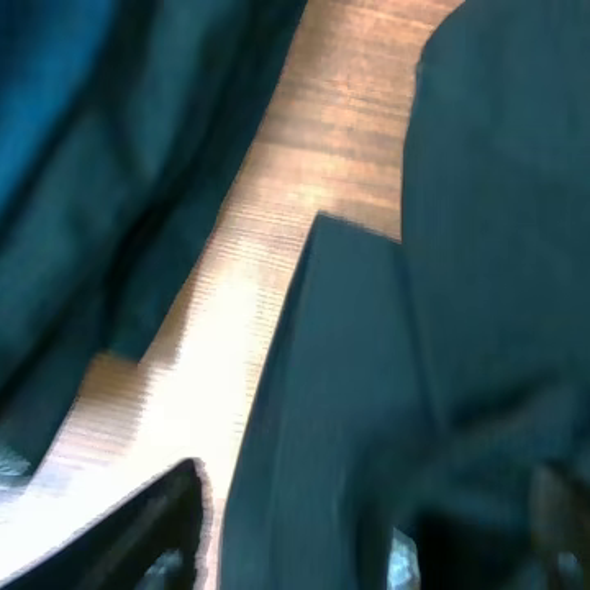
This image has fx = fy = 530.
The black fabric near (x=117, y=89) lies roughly 13 centimetres from the fingertips.
